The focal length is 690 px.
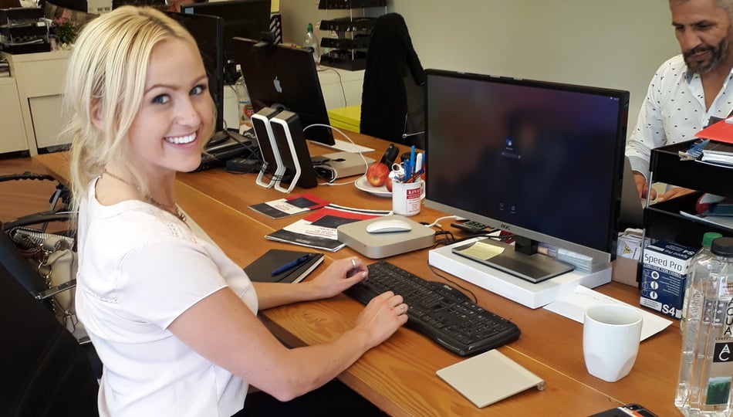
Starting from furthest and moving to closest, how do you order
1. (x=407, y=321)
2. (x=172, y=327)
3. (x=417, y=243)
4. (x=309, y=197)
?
(x=309, y=197) → (x=417, y=243) → (x=407, y=321) → (x=172, y=327)

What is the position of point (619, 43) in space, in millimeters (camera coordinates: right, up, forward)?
(1212, 788, 3277)

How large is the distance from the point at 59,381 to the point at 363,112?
7.41ft

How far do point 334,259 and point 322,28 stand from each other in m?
3.13

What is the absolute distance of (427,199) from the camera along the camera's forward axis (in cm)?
174

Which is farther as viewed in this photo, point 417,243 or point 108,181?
point 417,243

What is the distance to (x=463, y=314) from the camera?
1372 mm

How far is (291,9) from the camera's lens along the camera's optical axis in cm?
552

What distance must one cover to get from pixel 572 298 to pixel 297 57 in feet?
4.57

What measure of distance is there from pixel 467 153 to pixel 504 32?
248cm

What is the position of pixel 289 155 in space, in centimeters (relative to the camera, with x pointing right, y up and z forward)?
(-26, 18, 231)

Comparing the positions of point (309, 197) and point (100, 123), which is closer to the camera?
point (100, 123)

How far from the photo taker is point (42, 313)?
1362 mm

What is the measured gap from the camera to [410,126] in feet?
11.1

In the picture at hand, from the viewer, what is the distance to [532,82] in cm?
140

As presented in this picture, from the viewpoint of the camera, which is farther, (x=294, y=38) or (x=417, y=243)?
(x=294, y=38)

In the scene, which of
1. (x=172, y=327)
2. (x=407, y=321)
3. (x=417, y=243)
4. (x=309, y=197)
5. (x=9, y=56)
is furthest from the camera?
(x=9, y=56)

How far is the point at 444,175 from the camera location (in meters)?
1.68

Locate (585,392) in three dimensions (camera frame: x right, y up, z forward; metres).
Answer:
(0.36, -0.31, 1.14)

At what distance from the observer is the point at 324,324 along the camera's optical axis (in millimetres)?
1424

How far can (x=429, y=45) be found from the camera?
14.5ft

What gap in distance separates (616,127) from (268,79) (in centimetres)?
164

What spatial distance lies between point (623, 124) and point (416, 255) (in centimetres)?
64
